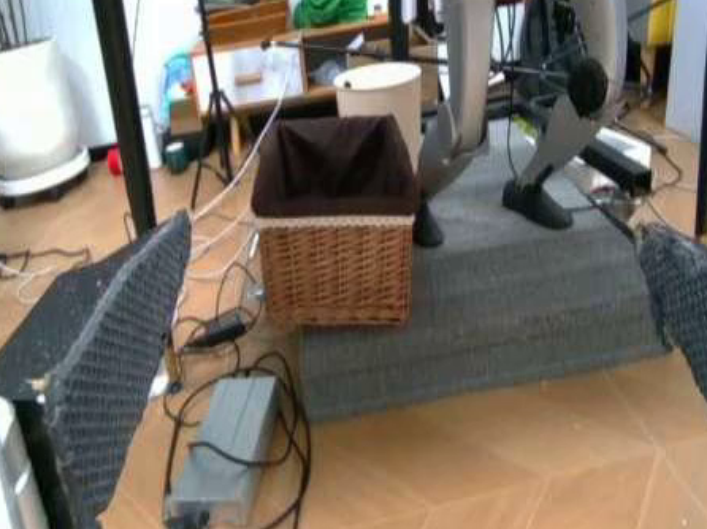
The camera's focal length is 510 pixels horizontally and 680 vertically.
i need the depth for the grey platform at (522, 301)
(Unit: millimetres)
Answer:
1050 millimetres
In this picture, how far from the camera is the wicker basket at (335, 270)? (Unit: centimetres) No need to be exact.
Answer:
99 centimetres
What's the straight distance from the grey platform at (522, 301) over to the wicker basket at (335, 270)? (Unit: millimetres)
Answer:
391 millimetres
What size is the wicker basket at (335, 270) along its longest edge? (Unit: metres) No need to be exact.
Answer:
0.29 metres
